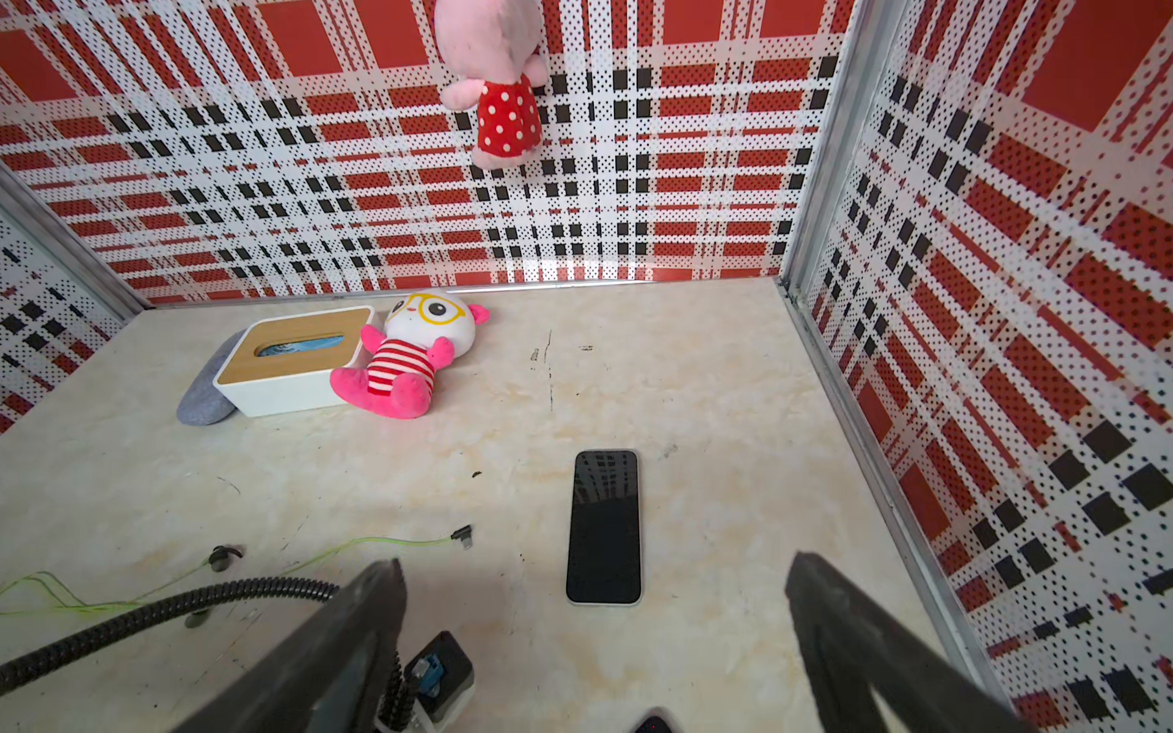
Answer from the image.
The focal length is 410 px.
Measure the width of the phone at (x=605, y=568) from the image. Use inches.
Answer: 2.8 inches
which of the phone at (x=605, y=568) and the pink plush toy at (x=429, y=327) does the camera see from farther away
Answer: The pink plush toy
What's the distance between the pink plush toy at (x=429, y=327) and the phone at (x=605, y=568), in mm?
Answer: 348 millimeters
